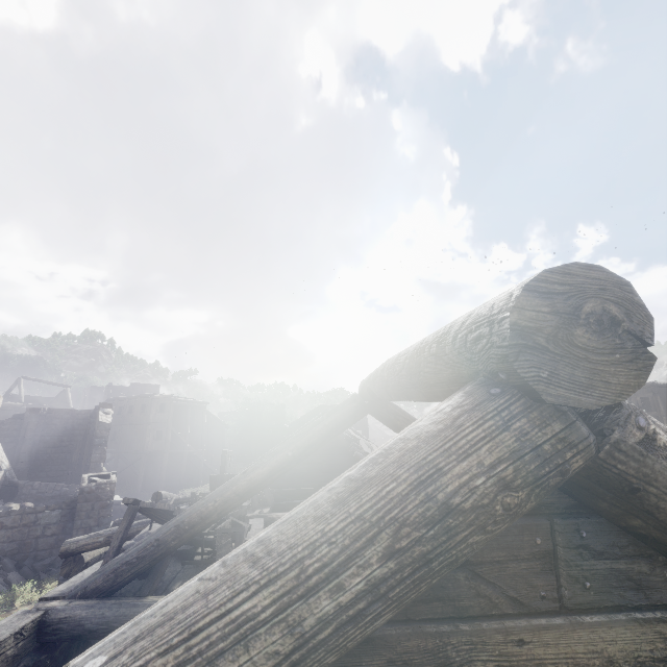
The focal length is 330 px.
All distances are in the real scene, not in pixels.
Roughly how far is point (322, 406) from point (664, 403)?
36486 millimetres

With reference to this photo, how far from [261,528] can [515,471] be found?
8721mm

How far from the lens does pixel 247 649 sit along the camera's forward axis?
0.85 meters

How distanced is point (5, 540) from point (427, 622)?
19.1 metres

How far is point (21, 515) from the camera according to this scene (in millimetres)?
13422

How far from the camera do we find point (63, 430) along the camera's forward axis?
29.4m

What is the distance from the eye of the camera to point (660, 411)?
886 inches

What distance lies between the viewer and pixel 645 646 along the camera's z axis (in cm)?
112

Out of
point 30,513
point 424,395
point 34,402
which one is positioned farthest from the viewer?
point 34,402

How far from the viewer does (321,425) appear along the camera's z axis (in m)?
5.59

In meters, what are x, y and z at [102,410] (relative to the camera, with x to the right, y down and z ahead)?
(-15.92, 5.28, 23.00)

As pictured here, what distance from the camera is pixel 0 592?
11.2 m

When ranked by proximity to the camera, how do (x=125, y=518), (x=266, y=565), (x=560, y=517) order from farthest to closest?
1. (x=125, y=518)
2. (x=560, y=517)
3. (x=266, y=565)

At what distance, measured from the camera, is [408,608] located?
3.51 feet

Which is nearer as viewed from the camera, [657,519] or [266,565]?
[266,565]

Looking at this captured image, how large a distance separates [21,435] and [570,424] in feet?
126

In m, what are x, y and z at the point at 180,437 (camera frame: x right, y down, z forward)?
(-16.85, 11.45, 36.81)

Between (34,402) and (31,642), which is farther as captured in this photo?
(34,402)

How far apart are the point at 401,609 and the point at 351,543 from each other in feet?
0.89

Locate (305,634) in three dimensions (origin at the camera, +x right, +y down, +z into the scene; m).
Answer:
(-0.07, 0.78, 0.86)

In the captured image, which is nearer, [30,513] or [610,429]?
[610,429]

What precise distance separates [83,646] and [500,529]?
7919mm

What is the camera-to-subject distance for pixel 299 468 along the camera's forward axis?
14.2m
